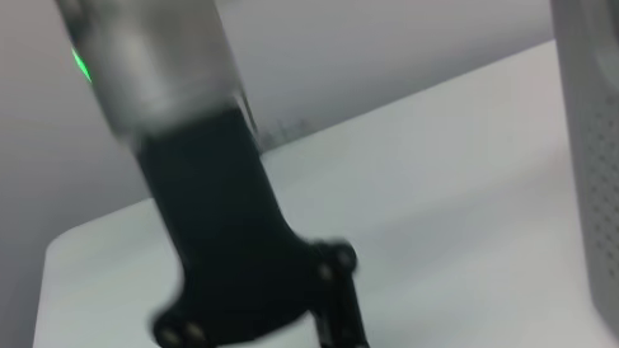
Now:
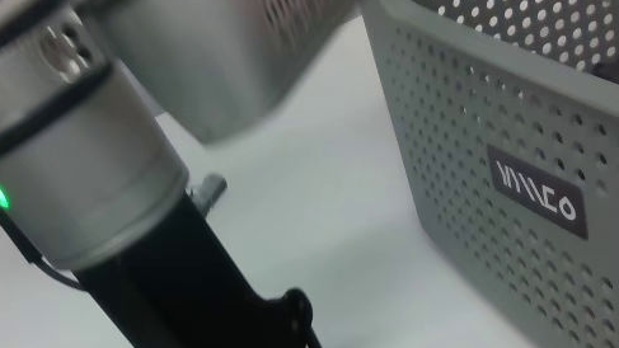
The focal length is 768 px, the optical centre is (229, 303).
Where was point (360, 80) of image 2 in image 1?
[518, 122]
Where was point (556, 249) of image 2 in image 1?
out of view
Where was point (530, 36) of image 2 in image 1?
out of view
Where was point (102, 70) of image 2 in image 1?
moved
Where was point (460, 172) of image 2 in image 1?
out of view
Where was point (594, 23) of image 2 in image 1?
out of view
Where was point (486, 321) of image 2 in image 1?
out of view
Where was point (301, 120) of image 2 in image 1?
[449, 160]
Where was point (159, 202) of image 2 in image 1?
moved
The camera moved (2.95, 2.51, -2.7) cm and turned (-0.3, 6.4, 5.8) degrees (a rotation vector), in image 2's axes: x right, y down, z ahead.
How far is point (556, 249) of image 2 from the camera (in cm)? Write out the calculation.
Match in image 1: out of view, so can't triangulate
Estimated depth ≈ 29.9 cm
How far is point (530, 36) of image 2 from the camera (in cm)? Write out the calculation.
Match in image 1: out of view, so can't triangulate
Estimated depth ≈ 45.3 cm
